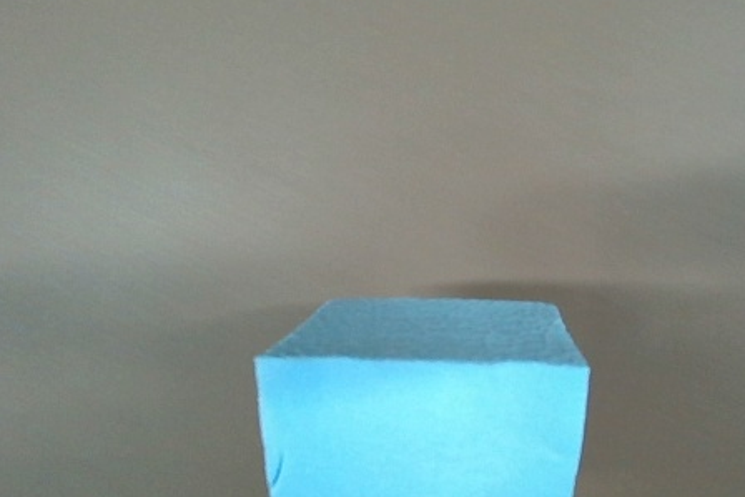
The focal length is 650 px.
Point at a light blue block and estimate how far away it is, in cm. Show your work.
Location: (423, 418)
Endpoints: (266, 473), (574, 482)
Size in pixels = √((574 - 266)² + (482 - 473)²) = 308 px
Actual size ≈ 5.8 cm
Depth = focal length · actual size / size in pixels = 650 · 5.8 / 308 = 12.2 cm
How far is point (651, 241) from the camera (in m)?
0.211
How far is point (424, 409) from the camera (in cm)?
11.7
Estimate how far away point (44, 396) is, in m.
0.227
